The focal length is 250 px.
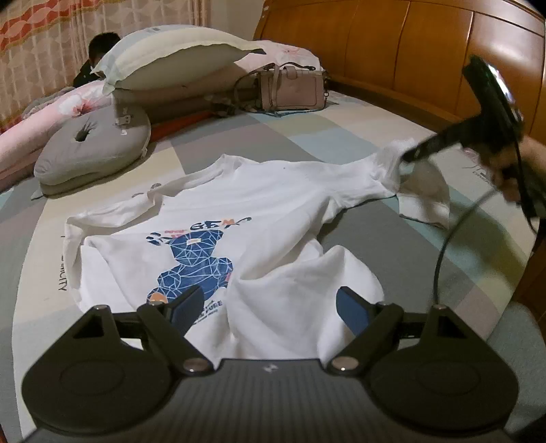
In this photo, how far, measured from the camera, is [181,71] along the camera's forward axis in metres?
0.545

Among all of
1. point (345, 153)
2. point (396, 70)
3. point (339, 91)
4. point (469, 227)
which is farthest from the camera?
point (339, 91)

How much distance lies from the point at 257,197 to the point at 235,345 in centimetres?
22.4

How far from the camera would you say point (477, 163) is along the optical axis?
480mm

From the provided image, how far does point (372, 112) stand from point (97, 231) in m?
0.824

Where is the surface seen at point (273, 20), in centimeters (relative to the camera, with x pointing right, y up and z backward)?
(1.7, 130.0, -118.4)

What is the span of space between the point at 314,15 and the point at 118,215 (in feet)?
4.133

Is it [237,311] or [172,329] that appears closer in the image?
[172,329]

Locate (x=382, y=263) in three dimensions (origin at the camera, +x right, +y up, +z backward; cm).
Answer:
(13.4, -4.1, -28.3)

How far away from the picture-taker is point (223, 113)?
2.201 ft

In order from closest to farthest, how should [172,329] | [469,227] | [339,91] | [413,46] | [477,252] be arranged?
1. [172,329]
2. [477,252]
3. [469,227]
4. [413,46]
5. [339,91]

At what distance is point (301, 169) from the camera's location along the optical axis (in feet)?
1.363

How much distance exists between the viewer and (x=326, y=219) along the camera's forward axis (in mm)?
326

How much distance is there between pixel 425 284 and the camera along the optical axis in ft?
0.836

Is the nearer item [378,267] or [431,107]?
[378,267]

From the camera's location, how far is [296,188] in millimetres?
365

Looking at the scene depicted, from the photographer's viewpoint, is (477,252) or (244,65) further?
(244,65)

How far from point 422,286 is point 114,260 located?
356 mm

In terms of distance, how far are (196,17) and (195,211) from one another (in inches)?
92.90

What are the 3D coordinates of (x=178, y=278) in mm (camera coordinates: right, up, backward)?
(-92, -50, -241)

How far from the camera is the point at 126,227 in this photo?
1.140ft

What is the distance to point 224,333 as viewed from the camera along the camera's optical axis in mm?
200

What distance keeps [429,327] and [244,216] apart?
0.934ft
